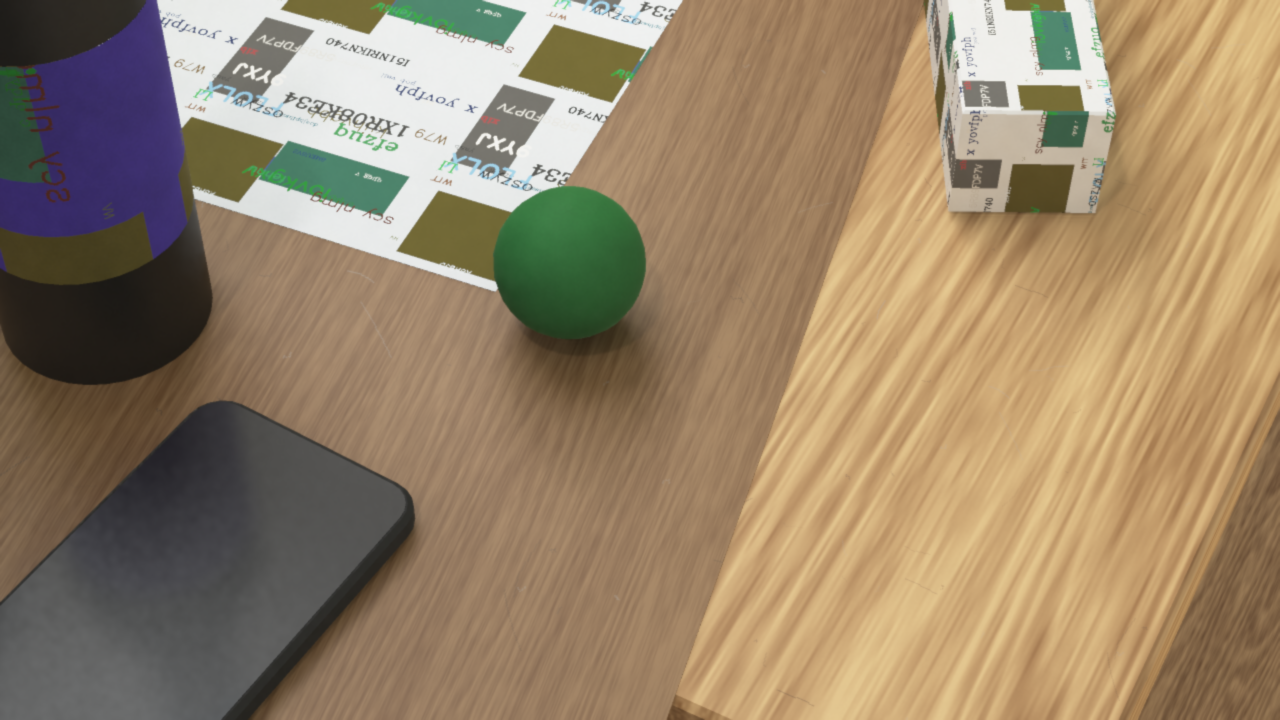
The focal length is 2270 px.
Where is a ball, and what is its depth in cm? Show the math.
Position in the image: (569, 262)
Edges: (493, 262), (645, 262)
Size in the image = 645 - 493 = 152 px
True size ≈ 4.2 cm
Distance from the camera = focal length · true size / size in the image = 2270 · 4.2 / 152 = 62.7 cm
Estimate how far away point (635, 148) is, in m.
0.699
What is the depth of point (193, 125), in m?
0.705
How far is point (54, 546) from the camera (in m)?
0.594
